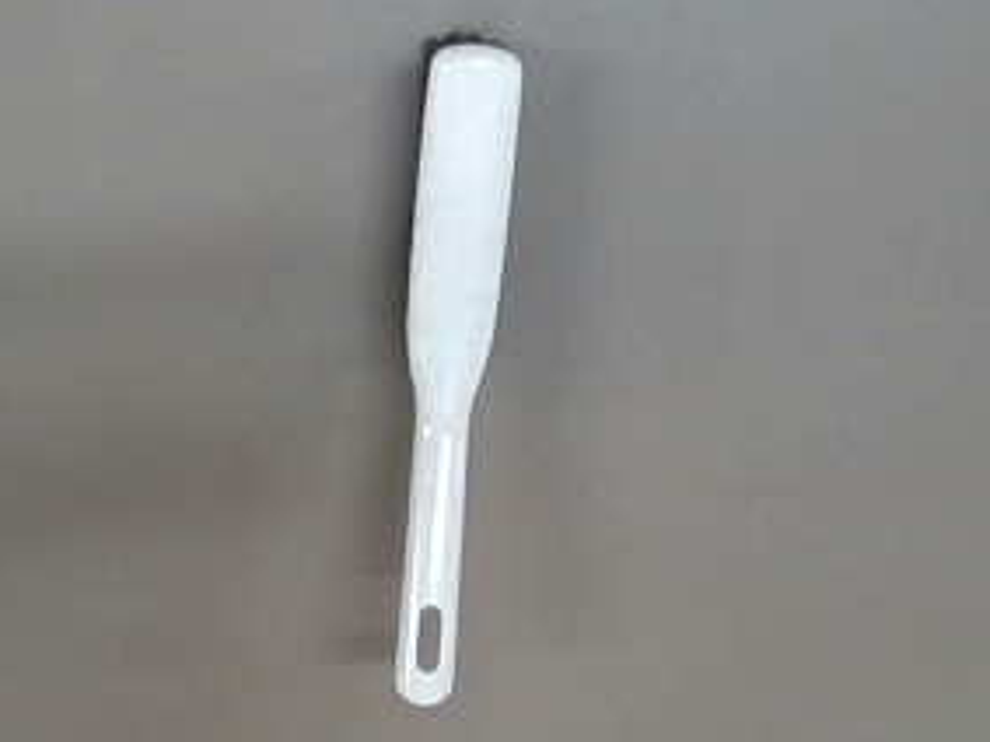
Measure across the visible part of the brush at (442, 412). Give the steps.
Physical size ~ 29.0 cm
Edges: (415, 705), (477, 43)
Size in pixels = sqrt((477 - 415)**2 + (705 - 43)**2) = 665 px
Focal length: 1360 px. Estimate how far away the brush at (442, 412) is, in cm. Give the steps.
Distance from the camera = focal length * physical size / size in pixels = 1360 * 29.0 / 665 = 59.3 cm
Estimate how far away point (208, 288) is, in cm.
62.2
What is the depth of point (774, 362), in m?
0.618
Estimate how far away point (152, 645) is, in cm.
65.9
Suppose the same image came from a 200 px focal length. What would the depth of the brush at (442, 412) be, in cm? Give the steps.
Distance from the camera = focal length * physical size / size in pixels = 200 * 29.0 / 665 = 8.7 cm
